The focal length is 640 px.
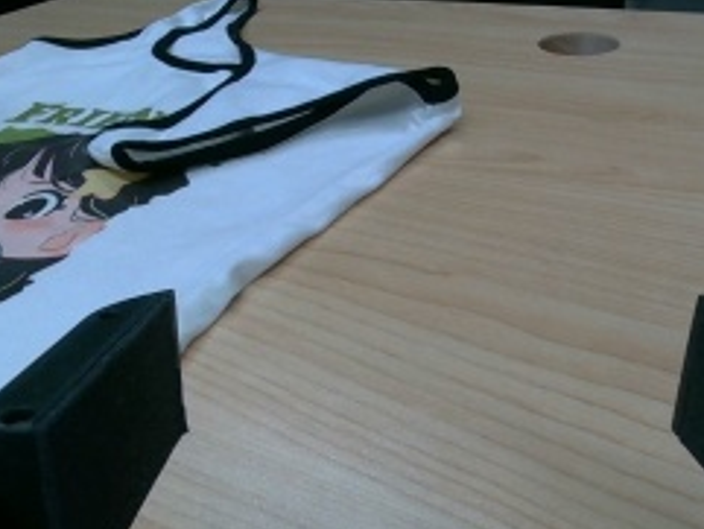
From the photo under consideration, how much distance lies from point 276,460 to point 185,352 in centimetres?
5.5

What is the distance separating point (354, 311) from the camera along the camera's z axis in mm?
205

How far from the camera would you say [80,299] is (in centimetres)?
22.1

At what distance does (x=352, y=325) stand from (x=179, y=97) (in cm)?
23.2

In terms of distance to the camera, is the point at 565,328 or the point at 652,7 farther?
the point at 652,7

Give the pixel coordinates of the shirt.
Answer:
(18, 211)

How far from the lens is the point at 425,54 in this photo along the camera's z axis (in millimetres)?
412

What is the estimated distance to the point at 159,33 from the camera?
0.48 metres

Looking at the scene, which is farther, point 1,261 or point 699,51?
point 699,51

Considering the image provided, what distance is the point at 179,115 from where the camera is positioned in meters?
0.33

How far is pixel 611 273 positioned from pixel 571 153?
0.09m

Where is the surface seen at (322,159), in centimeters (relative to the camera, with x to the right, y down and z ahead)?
(-1.3, -4.8, 29.2)

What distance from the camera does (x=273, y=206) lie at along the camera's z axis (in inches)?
10.25

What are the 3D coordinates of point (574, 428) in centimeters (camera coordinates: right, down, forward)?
(5.6, 4.1, 15.7)

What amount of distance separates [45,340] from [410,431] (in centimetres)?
12.2

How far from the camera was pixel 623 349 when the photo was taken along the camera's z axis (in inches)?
6.98

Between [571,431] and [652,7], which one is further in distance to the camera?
[652,7]

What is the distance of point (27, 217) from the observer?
0.28 meters
